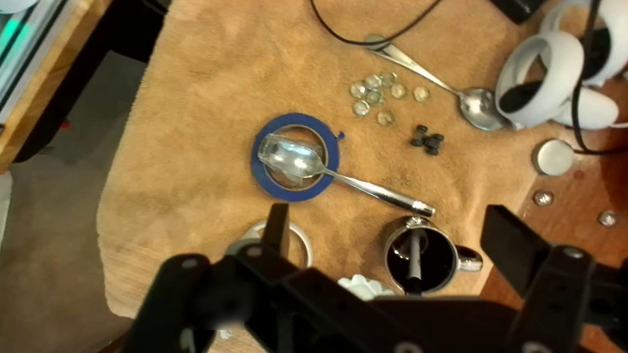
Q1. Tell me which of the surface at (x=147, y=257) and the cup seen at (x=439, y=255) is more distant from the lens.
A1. The surface at (x=147, y=257)

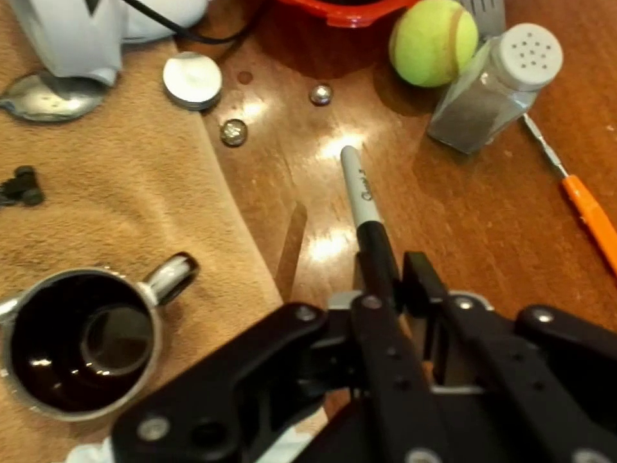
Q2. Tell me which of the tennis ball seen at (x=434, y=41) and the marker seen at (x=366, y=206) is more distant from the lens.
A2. The tennis ball

